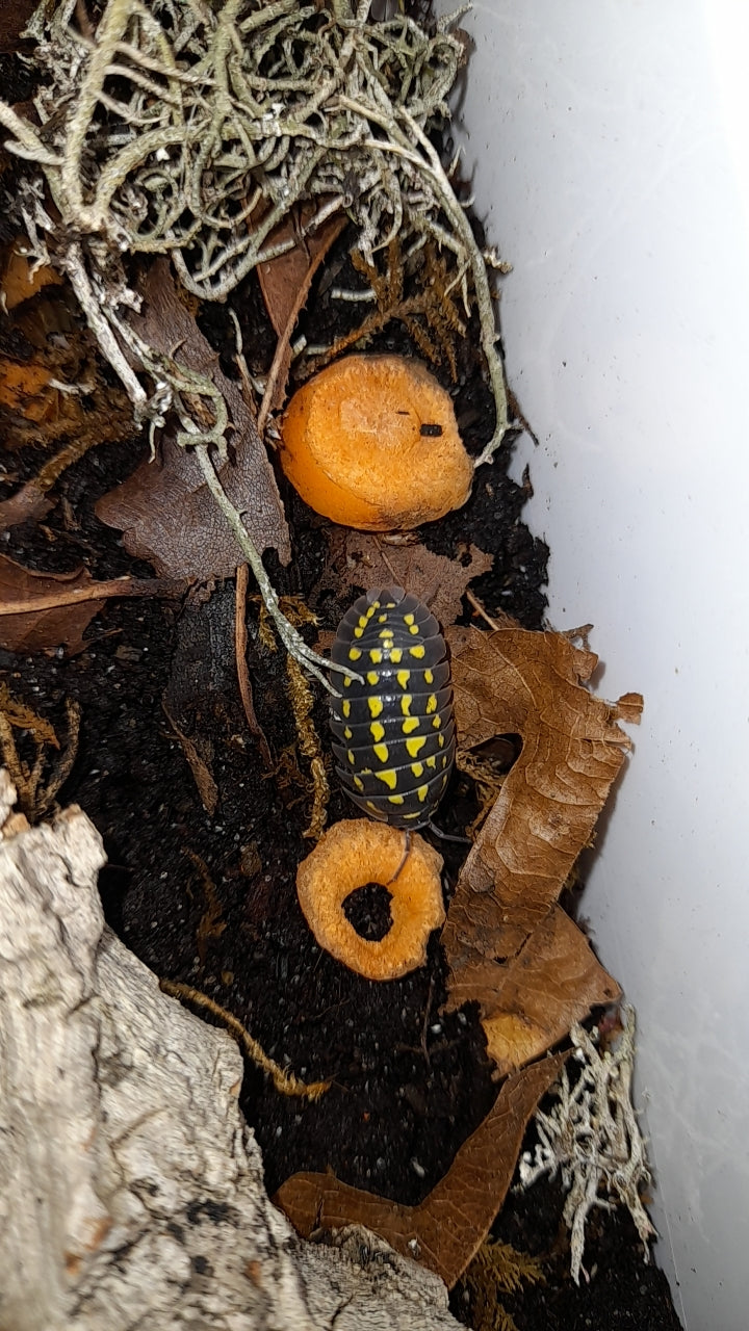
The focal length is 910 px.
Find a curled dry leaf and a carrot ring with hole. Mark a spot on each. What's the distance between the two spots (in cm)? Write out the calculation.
Curled dry leaf: at (531, 839), depth ≈ 7.6 cm
Carrot ring with hole: at (359, 869), depth ≈ 8.0 cm
Offset in the image plane ≈ 1.5 cm
Depth offset = 8.0 - 7.6 = 0.4 cm
Total distance = sqrt(offset in the image plane^2 + depth offset^2) = sqrt(1.5^2 + 0.4^2) = 1.6 cm
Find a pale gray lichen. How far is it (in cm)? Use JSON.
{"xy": [593, 1137], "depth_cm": 7.2}
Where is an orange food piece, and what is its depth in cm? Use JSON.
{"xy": [376, 445], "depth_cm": 7.5}
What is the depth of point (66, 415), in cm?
6.9
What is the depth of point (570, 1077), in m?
0.076
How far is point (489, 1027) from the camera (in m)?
0.076
